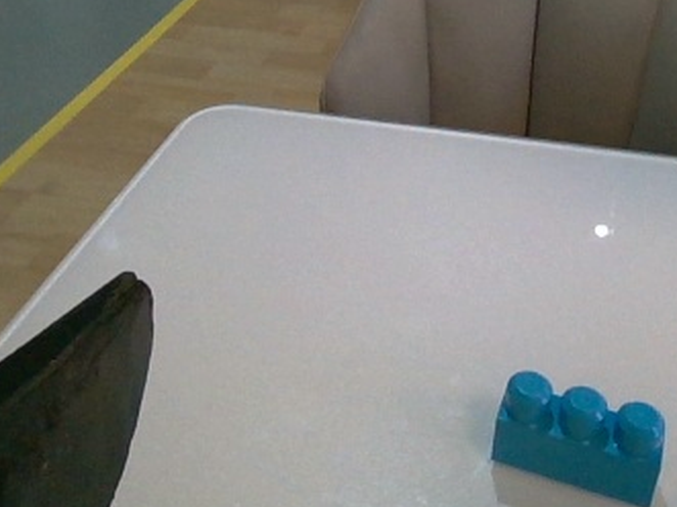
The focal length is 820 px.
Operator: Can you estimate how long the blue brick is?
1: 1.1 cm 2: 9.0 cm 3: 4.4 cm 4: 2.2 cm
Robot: 2
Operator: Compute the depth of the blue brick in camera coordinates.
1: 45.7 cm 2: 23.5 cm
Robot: 1
